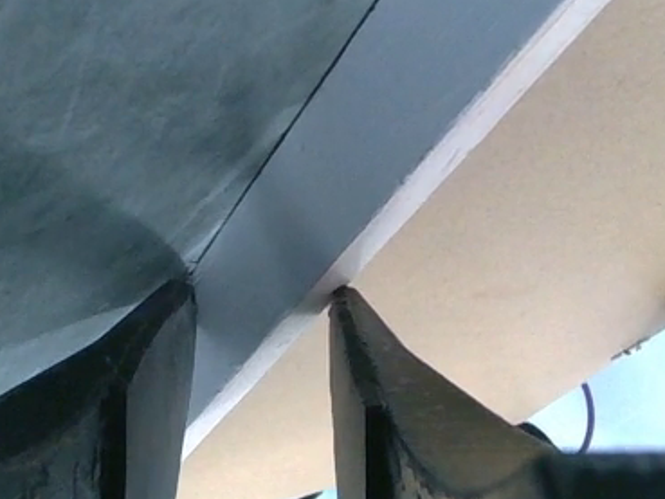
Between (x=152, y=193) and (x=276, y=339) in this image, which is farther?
(x=276, y=339)

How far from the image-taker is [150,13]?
3.10 inches

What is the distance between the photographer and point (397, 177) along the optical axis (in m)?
0.11

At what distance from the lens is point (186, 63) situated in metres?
0.09

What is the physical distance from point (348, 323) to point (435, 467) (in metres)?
0.05

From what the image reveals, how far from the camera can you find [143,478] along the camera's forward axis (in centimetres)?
10.4

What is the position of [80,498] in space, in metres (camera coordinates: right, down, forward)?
(-0.024, 0.023, 0.073)

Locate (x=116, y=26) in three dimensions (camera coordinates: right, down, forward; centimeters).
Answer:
(-2.2, -2.3, 7.7)

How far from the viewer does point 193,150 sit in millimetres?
109

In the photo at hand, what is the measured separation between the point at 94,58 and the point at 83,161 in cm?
1.8

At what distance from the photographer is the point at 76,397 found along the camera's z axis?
88 millimetres

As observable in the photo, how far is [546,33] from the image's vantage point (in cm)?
9.5

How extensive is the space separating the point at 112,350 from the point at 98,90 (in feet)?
0.12

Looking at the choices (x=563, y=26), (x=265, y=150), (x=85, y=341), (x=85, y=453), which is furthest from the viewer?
(x=85, y=341)

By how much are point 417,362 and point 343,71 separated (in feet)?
0.14

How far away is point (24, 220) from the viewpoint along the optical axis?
0.319 ft

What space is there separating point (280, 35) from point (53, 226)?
0.04 meters

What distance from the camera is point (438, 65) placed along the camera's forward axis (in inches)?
4.05

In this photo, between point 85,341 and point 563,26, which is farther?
point 85,341

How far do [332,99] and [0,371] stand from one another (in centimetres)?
7.4

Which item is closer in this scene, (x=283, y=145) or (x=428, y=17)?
(x=428, y=17)

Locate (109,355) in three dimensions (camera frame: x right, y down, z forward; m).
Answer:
(-0.030, 0.014, 0.103)

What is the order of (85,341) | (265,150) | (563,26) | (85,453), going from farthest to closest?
1. (85,341)
2. (265,150)
3. (563,26)
4. (85,453)
